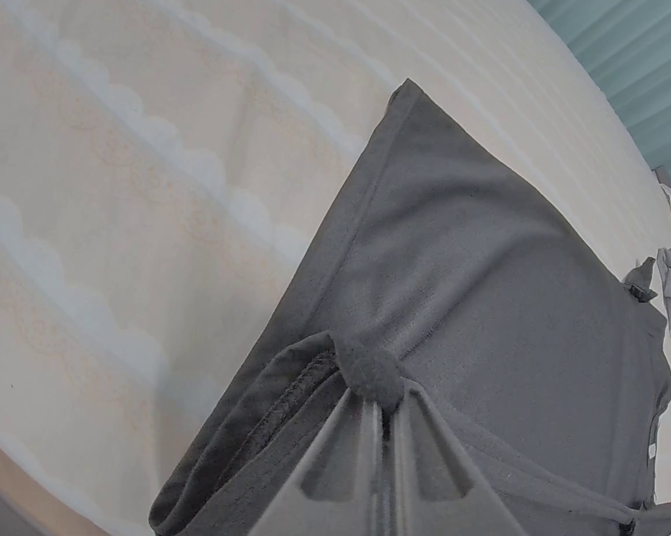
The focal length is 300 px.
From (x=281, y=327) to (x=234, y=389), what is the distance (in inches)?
1.27

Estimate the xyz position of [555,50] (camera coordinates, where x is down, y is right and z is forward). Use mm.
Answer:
(-608, 600, 557)

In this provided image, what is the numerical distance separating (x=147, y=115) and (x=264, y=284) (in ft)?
0.34

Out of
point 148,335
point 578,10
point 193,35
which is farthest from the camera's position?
point 578,10

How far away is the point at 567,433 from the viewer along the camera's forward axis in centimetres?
17.5

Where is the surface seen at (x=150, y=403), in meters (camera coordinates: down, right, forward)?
(0.054, -0.074, 0.107)

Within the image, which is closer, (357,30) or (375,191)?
(375,191)

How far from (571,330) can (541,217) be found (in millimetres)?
109

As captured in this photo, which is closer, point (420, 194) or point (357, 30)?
point (420, 194)

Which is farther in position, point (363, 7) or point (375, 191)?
point (363, 7)

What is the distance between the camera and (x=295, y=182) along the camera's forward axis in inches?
6.07

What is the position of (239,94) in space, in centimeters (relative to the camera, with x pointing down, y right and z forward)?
(-9.6, -5.7, 15.1)

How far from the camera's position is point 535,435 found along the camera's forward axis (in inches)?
6.41

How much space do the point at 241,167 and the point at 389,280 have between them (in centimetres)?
9.6

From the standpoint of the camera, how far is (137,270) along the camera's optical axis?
4.57 inches

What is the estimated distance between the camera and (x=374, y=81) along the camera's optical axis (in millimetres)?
197

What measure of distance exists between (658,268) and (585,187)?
414 mm

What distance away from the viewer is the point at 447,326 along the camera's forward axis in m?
0.17

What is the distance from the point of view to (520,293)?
0.658ft

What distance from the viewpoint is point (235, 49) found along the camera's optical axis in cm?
15.6

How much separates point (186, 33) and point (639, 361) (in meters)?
0.56

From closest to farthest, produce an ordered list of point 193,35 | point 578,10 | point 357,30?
point 193,35, point 357,30, point 578,10

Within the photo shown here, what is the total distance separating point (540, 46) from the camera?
479 mm
